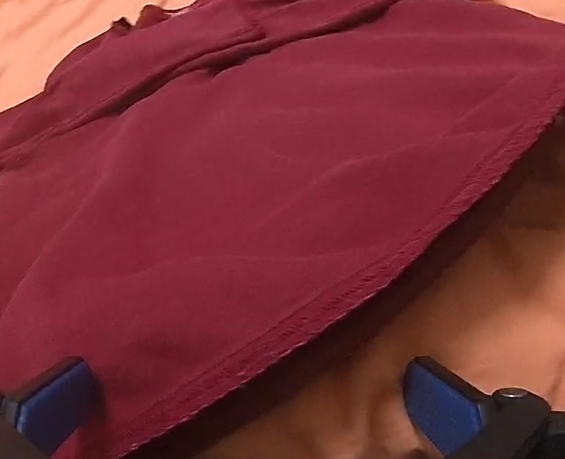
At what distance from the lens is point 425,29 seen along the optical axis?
388 millimetres

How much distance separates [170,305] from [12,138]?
14.93 inches

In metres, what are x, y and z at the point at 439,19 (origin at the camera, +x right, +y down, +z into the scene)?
(0.124, -0.163, 0.384)

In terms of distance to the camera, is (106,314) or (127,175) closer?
(106,314)

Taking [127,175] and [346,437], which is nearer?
[346,437]

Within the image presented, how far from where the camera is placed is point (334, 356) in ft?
0.490

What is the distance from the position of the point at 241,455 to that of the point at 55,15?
0.788m

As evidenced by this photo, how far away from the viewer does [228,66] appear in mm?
448

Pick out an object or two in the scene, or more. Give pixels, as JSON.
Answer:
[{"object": "maroon shirt", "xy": [242, 172]}]

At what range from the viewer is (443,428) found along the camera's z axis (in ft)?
0.385

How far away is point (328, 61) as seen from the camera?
383 millimetres

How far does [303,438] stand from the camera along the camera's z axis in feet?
0.487

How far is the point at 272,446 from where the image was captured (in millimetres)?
148

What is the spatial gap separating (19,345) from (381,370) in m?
0.122

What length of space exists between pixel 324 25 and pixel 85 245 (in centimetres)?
32.4

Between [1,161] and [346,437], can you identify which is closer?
[346,437]

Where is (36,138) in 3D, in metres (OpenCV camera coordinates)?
(-0.218, -0.082, 0.436)

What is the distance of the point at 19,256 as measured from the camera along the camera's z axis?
0.224 meters
